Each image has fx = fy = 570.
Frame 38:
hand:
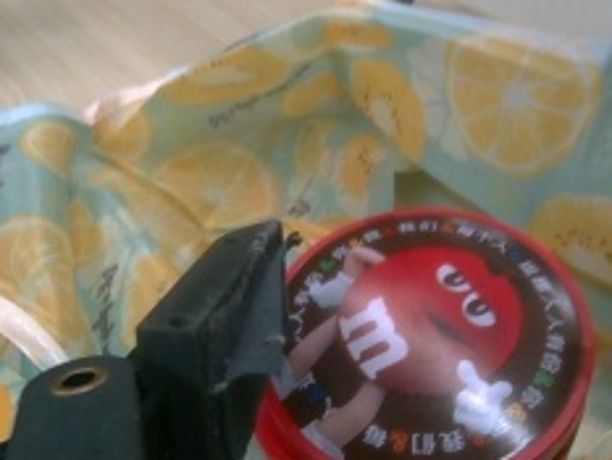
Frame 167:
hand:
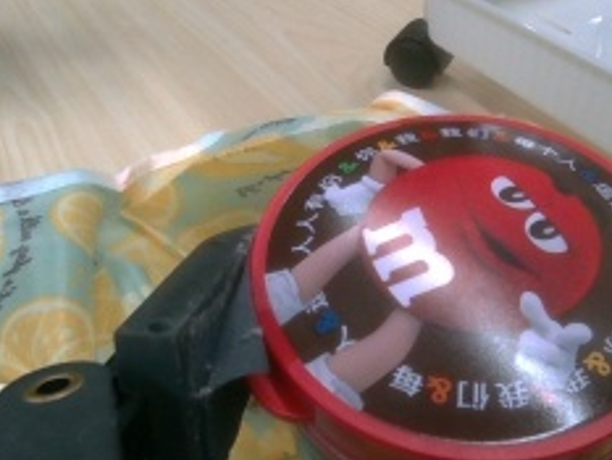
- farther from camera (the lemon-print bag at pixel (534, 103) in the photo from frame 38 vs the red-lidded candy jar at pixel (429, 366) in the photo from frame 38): The lemon-print bag
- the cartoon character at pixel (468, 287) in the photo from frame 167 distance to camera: 74 mm
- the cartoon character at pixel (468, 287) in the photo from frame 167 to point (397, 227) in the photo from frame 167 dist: 14 mm
